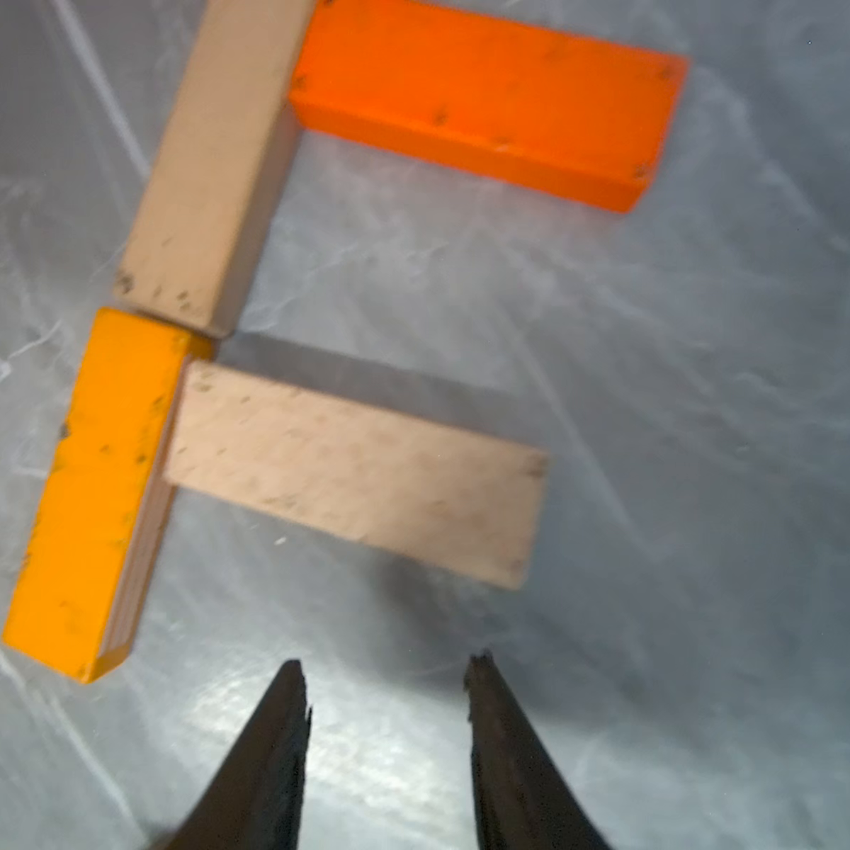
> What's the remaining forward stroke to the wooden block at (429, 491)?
2.7 cm
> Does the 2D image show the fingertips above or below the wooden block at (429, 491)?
Below
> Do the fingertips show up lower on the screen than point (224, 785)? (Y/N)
N
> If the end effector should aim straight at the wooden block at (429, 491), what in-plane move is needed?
Right by 0.8 cm, then up by 2.6 cm
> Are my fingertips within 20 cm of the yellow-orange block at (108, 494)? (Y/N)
Y
